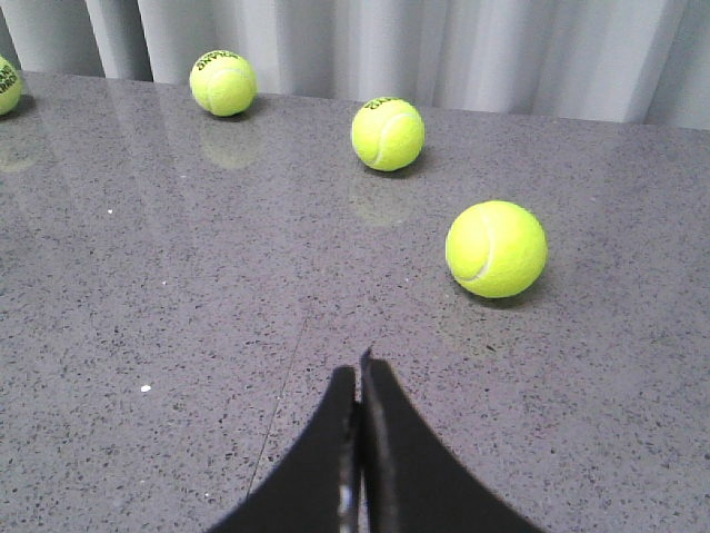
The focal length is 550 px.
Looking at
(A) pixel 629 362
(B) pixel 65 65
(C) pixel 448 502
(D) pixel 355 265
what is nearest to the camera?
(C) pixel 448 502

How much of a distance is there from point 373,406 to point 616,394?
286 mm

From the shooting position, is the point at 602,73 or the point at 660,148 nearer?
the point at 660,148

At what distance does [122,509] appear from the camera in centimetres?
27.1

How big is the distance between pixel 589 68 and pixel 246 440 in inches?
21.61

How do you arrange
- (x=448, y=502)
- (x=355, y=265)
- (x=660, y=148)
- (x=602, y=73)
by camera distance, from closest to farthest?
(x=448, y=502) → (x=355, y=265) → (x=660, y=148) → (x=602, y=73)

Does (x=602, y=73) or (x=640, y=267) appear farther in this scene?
(x=602, y=73)

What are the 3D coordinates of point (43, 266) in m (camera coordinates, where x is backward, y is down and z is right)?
(-0.405, 0.000, -0.229)

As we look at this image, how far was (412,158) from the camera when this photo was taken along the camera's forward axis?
1.666 feet

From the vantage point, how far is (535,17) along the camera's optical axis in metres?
0.579

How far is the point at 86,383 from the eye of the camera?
1.070ft

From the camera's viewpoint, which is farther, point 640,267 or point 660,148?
point 660,148

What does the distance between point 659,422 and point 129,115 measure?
566 mm

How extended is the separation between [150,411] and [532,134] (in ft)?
1.539

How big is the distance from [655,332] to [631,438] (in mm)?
94

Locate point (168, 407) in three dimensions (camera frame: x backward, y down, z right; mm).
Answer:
(-314, 80, -106)

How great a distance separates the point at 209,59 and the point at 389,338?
1.218ft

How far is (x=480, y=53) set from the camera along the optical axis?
60.8cm

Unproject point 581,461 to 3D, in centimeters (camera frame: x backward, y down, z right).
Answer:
(-29.6, 10.3, 12.0)

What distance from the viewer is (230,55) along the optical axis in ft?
1.866

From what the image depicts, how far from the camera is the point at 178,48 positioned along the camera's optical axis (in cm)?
64.0

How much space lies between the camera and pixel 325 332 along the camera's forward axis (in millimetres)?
361

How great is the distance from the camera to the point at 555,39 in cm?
61.1
